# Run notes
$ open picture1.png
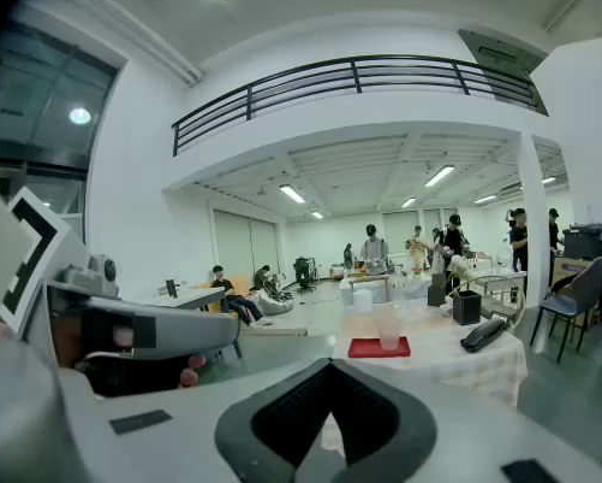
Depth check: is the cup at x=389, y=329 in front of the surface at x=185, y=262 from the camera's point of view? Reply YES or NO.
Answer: YES.
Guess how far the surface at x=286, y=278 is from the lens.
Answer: 5.73 m.
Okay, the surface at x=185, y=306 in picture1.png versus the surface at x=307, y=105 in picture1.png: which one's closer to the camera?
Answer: The surface at x=185, y=306 in picture1.png.
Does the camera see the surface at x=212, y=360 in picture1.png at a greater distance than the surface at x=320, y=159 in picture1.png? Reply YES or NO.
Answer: NO.
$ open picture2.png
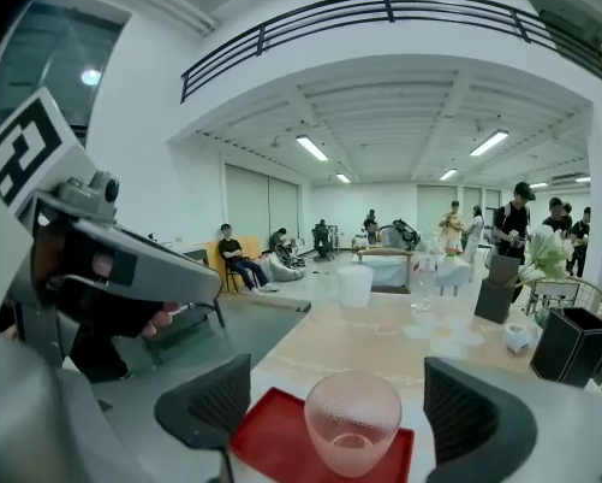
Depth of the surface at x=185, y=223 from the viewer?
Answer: 2.72 m.
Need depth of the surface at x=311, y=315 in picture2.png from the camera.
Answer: 0.45 m.
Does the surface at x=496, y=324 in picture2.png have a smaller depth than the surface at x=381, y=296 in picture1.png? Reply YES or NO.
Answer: YES.
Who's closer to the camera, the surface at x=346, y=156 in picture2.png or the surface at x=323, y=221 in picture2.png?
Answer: The surface at x=346, y=156 in picture2.png.
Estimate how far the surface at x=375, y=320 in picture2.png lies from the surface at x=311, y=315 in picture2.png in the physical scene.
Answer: 0.17 m.
